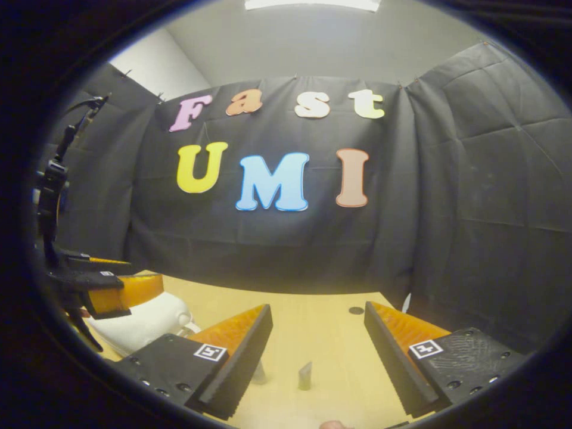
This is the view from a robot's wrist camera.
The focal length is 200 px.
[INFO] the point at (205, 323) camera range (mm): 481
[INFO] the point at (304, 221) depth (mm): 880
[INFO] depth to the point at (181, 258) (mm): 959
